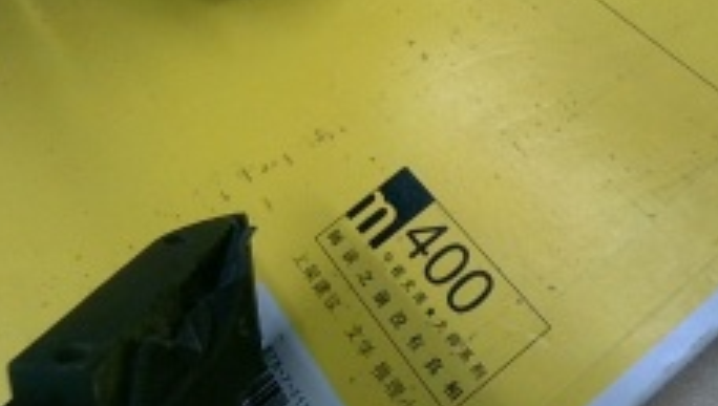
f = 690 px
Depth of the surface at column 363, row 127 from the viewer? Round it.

Depth: 10 centimetres.

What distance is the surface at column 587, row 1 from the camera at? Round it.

About 11 centimetres.

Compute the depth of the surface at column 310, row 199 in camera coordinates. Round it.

I'd say 10 centimetres.

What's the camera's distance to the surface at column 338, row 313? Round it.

The depth is 9 centimetres.

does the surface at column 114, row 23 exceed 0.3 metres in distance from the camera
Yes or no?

No

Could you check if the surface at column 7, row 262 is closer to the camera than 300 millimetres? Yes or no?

Yes

